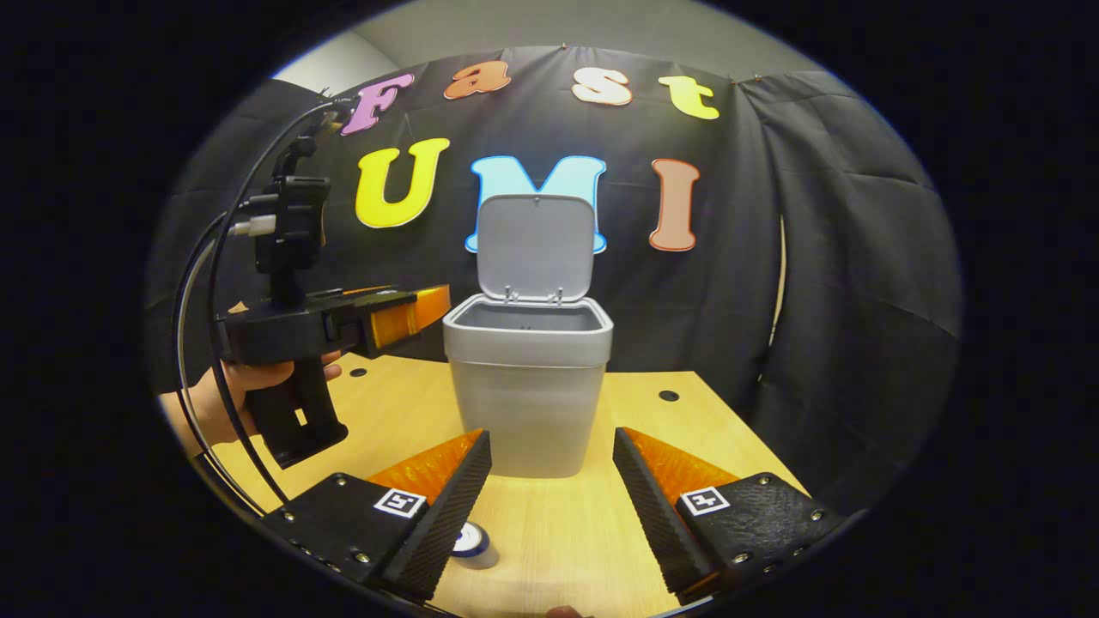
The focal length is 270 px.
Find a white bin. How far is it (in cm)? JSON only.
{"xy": [536, 247], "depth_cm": 44.2}
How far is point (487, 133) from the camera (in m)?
0.568
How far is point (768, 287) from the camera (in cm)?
64.3
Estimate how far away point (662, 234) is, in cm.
65.4
